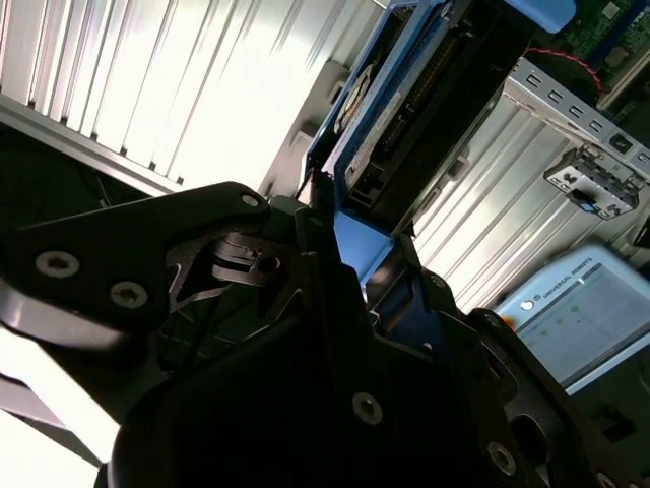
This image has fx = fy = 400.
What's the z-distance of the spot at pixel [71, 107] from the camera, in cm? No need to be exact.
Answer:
49 cm
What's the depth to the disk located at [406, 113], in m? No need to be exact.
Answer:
0.13 m
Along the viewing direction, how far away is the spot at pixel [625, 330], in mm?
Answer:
603 mm
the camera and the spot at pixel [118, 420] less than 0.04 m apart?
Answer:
No
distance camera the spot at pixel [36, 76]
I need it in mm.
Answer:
479 mm
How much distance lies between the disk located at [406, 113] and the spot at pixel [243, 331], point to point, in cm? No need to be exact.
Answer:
167 cm
